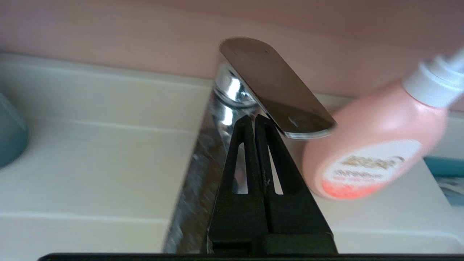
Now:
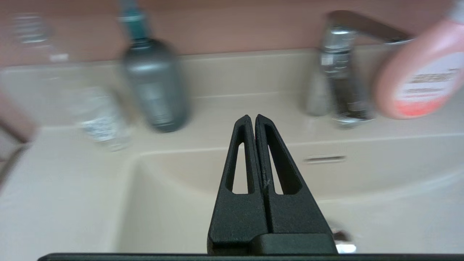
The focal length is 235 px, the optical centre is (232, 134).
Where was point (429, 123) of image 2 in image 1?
[358, 206]
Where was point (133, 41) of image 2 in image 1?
out of view
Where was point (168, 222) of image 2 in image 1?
out of view
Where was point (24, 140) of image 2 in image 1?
out of view
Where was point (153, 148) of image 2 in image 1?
out of view
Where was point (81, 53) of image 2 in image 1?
out of view
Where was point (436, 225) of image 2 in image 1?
out of view
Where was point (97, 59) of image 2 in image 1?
out of view
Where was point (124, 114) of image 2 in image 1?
out of view
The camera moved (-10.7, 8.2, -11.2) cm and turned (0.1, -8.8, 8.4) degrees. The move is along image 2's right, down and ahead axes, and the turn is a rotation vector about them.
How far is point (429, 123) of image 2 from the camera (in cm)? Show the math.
Same point in image 1: (358, 206)
Lens distortion: small
With the camera's turn undone = (358, 206) rotated by (-0.1, 8.8, -8.4) degrees = (420, 190)
Shift in y = 190 − 123 = 67 px
Pixels from centre = 190 − 134 = 56 px
Depth = (focal length × move down − pixels from centre × move ahead) / shift = (235 × 8.2 − 56 × (-11.2)) / 67 = (1927 − (-627.2)) / 67 = 2554.2 / 67 = 38.1 cm
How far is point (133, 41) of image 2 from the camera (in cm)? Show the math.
Same point in image 1: out of view, so can't triangulate
Depth by eye ≈ 27.5 cm
